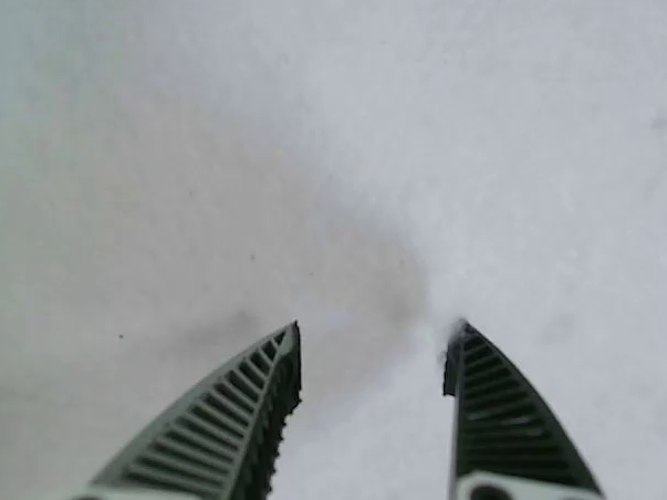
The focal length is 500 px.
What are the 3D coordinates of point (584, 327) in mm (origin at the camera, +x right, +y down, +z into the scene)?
(72, 22, 145)

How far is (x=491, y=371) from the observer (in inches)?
4.26

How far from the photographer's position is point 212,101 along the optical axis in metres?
0.132

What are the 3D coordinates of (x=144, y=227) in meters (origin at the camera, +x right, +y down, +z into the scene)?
(-0.050, -0.006, 0.131)

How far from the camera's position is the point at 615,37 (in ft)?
0.471

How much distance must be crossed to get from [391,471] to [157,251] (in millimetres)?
88

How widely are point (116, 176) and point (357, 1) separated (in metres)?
0.079

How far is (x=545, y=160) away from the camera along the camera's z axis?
0.468 feet

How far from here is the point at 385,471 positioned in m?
0.140

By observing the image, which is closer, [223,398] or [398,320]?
[223,398]

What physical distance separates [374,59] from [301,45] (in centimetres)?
2.0

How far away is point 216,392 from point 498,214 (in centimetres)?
9.0

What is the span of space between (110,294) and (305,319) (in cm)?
5.2

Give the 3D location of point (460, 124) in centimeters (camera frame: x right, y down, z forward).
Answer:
(3.5, -3.5, 13.9)

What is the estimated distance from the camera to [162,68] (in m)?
0.130

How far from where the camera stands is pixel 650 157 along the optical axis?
0.146 meters

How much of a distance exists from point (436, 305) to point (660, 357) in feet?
0.227

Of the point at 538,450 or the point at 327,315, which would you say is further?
the point at 327,315

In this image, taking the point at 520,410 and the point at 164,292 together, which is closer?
the point at 520,410

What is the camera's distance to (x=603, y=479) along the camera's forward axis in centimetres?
14.7

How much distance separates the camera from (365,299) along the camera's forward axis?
13.8cm
